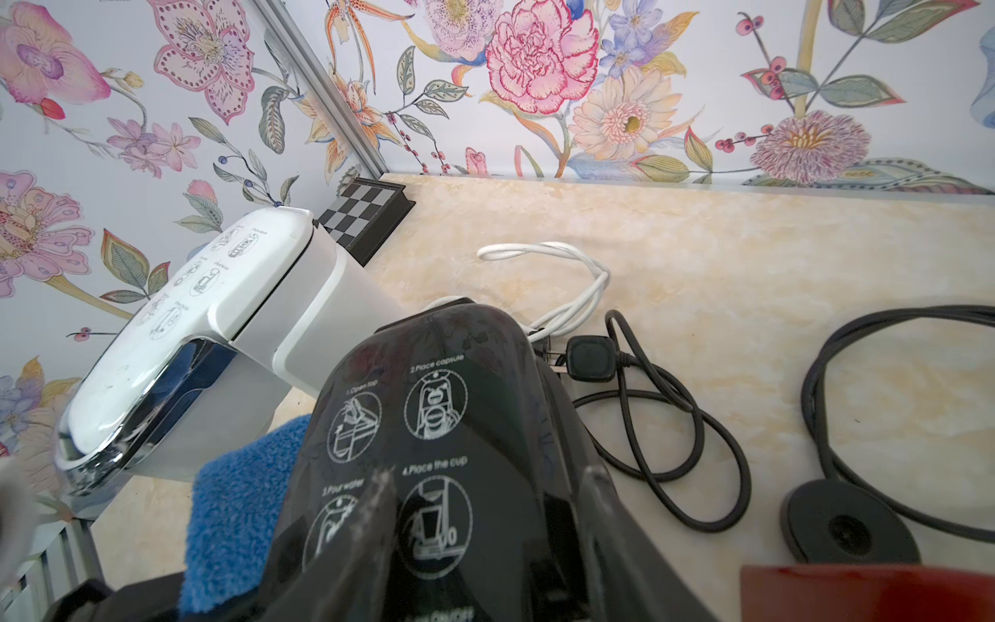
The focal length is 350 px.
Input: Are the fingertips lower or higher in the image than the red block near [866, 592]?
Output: Higher.
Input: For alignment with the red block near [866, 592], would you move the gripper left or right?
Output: Right.
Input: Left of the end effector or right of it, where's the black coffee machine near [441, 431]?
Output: Left.
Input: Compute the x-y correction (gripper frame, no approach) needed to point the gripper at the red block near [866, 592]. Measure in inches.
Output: Right: 5.4 in / down: 2.2 in.
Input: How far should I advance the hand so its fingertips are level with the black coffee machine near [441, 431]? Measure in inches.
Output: Around 0.5 in.
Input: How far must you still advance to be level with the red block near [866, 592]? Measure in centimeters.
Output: Around 0.7 cm.
